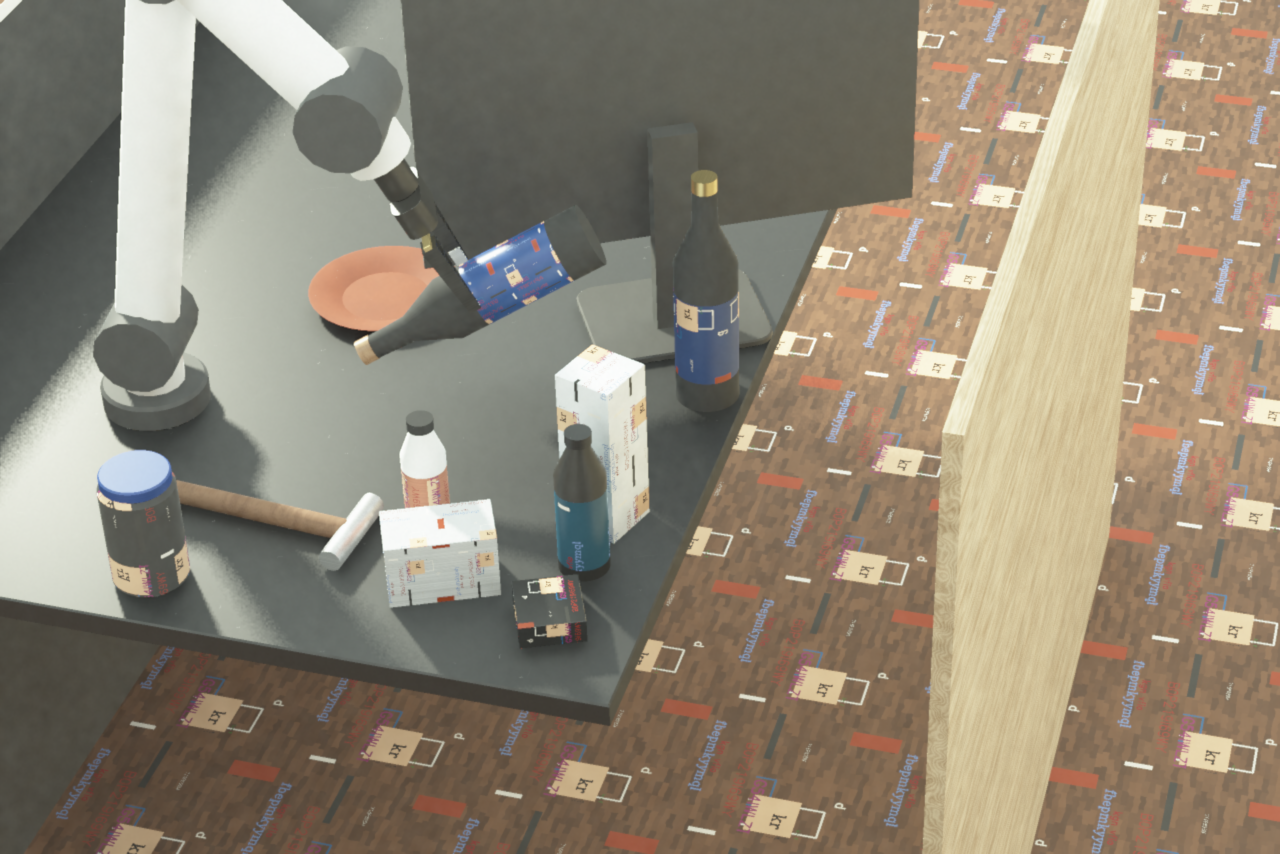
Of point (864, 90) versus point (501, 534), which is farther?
point (864, 90)

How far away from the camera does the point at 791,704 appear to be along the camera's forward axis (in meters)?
4.114

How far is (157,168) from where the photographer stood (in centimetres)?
304.8

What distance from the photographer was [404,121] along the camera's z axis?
150.19 inches

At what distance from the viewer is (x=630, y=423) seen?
117.61 inches

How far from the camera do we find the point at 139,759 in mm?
4057

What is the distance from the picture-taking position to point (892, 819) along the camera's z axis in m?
3.913

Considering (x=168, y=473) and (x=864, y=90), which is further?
(x=864, y=90)

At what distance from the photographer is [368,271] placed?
3.497 metres

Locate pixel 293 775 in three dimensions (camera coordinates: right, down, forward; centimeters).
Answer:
(-50.9, 51.2, 402.0)

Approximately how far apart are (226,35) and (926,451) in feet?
6.513

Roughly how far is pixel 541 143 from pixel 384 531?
540 mm

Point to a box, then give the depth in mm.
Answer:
(614, 426), 2960 mm

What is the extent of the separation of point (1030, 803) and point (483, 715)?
860mm

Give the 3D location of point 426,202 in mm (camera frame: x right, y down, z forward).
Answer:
(-236, -248, 3023)

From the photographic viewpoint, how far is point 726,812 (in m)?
3.933

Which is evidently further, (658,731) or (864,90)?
(658,731)

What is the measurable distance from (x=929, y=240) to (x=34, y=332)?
7.119ft
